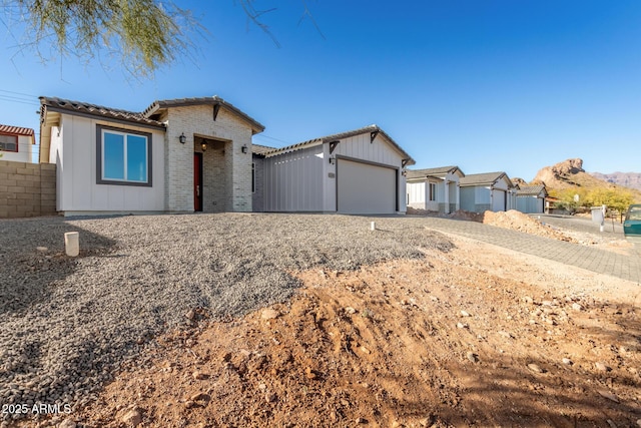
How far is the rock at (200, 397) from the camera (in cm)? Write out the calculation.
Endpoints: (189, 398), (209, 396)
Real span ≈ 13.6 cm
Span in the image = √((209 − 189)² + (398 − 396)²) = 20 px
Focal length ≈ 280 px
Depth = focal length × real span / span in the image = 280 × 13.6 / 20 = 190.4 cm
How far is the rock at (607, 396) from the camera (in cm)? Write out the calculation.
Endpoints: (597, 391), (619, 401)
Real span ≈ 20.5 cm
Span in the image = √((619 − 597)² + (401 − 391)²) = 24 px
Depth = focal length × real span / span in the image = 280 × 20.5 / 24 = 239.2 cm
